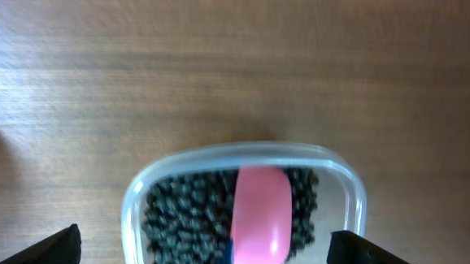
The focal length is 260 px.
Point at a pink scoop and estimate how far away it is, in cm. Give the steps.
Pixel: (263, 208)
Opposite edges: (232, 217), (291, 219)
Apparent span = sqrt((291 - 232)^2 + (219 - 217)^2) = 59 px
Actual span ≈ 4.0 cm
Distance from the camera = focal length * actual span / apparent span = 260 * 4.0 / 59 = 17.6 cm
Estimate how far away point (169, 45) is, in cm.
20.9
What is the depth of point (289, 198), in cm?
17.9
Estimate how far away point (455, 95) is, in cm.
23.9
